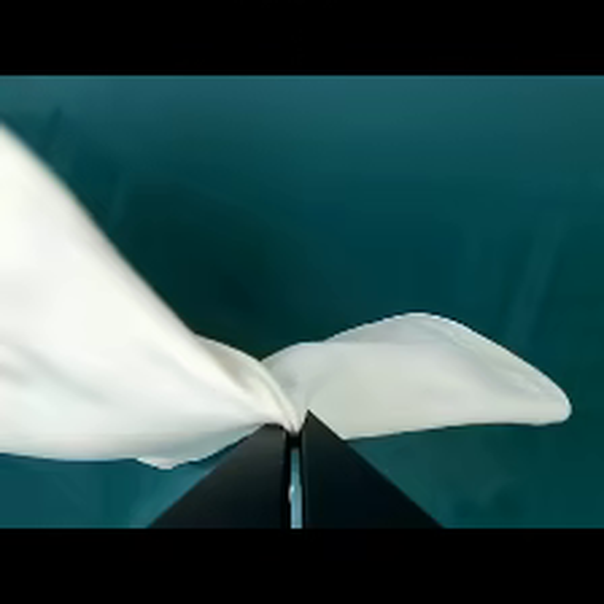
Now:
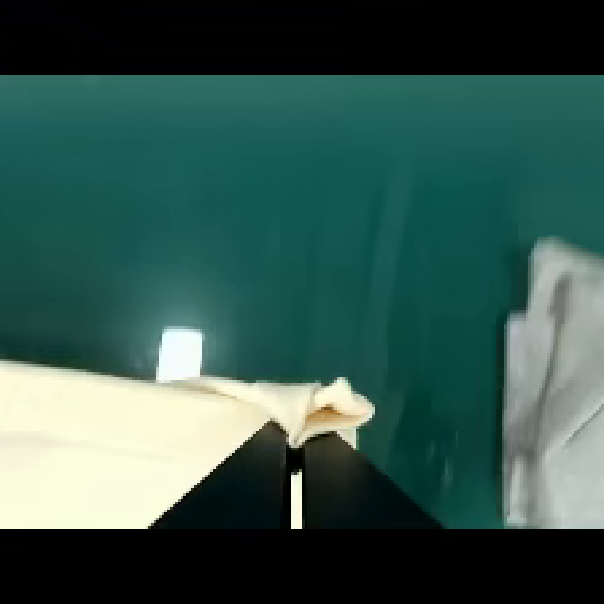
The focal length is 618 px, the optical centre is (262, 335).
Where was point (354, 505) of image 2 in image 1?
on the gripper
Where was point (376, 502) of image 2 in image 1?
on the gripper
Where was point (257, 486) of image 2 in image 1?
on the gripper
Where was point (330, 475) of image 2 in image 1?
on the gripper
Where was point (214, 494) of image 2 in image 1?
on the gripper
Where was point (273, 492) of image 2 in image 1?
on the gripper
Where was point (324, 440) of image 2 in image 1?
on the gripper
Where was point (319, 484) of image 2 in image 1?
on the gripper
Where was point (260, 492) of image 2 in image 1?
on the gripper
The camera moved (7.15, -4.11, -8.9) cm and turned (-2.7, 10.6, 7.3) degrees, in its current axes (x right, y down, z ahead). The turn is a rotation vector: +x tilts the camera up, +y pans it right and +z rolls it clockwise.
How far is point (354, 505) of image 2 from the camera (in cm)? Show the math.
Same point in image 1: it moves with the camera, so can't triangulate
Depth ≈ 11.0 cm
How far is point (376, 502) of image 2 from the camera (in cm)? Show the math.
Same point in image 1: it moves with the camera, so can't triangulate
Depth ≈ 11.0 cm
